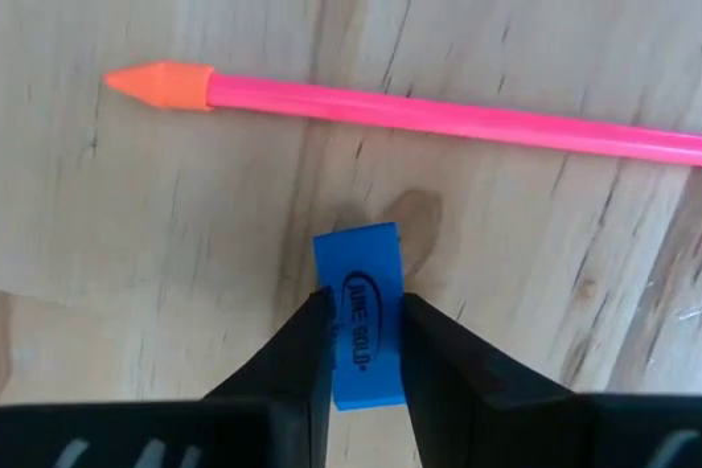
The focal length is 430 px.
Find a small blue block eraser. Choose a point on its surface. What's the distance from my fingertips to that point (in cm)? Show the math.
Where the fingertips would meet: pixel (370, 311), depth ≈ 10.9 cm
Small blue block eraser: pixel (358, 317), depth ≈ 9.7 cm
Forward = object depth − fingertip depth = 9.7 − 10.9 = -1.2 cm
Right of the fingertips ≈ -0.4 cm
Down from the fingertips ≈ -0.1 cm
Straight-line distance = √(forward² + right² + down²) = √((-1.2)² + (-0.4)² + (-0.1)²) = 1.3 cm
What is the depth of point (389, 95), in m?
0.098
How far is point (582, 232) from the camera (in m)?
0.107
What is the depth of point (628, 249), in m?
0.107
